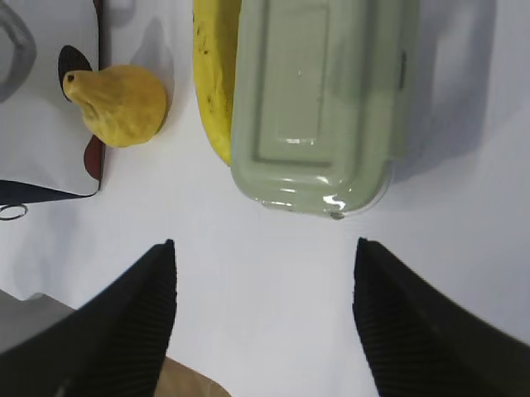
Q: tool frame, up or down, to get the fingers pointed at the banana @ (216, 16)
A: up
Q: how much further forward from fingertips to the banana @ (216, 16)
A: roughly 221mm
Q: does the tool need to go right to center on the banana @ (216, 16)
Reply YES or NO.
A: NO
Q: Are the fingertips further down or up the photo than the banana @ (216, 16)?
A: down
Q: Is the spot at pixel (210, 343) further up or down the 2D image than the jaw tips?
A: down
